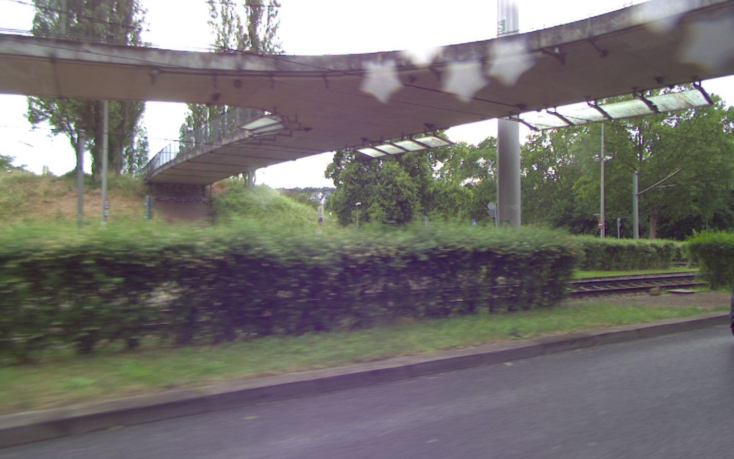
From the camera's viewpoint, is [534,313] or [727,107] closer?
[534,313]

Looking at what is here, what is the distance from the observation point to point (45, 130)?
3863 centimetres

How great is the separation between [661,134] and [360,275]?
44747 millimetres

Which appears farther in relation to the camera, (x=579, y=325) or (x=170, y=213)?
(x=170, y=213)

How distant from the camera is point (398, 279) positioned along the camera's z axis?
786 cm

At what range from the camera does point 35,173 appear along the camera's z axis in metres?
40.8

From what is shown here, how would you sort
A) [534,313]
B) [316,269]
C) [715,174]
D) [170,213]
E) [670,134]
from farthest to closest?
[715,174] > [670,134] > [170,213] > [534,313] > [316,269]

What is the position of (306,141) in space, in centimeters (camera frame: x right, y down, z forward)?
(-280, -385, 2291)

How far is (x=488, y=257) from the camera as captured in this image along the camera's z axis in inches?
343

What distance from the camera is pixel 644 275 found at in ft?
59.3

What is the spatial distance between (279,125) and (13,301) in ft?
45.7

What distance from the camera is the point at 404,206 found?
1709 inches

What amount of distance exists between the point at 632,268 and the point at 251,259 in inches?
722

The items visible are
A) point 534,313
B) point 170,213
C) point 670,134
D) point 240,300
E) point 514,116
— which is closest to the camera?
point 240,300

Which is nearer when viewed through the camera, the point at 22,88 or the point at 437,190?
the point at 22,88

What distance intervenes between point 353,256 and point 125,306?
9.97 feet

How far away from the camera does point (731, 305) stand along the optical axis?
19.7 ft

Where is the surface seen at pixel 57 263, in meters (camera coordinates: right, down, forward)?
(-3.30, 0.35, 5.24)

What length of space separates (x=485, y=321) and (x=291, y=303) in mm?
2758

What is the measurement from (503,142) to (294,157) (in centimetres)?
1322

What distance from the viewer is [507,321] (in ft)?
24.0

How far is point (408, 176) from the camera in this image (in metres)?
44.3

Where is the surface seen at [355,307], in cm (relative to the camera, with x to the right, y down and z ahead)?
(-17, 111, 750)
